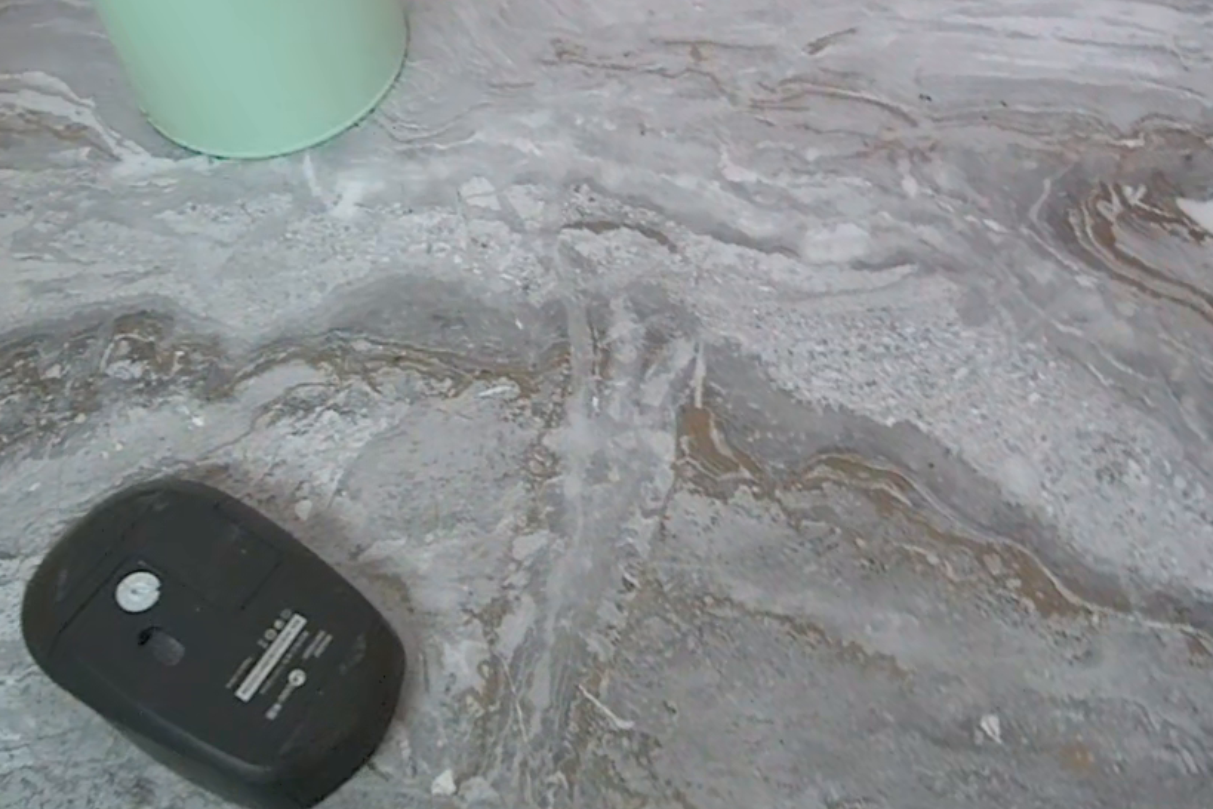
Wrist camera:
What is the 3D position of the black mouse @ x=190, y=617 relative to the camera, given as x, y, z in centimetres with axes x right, y down, z forward?
Answer: -10.5, 5.2, 25.5
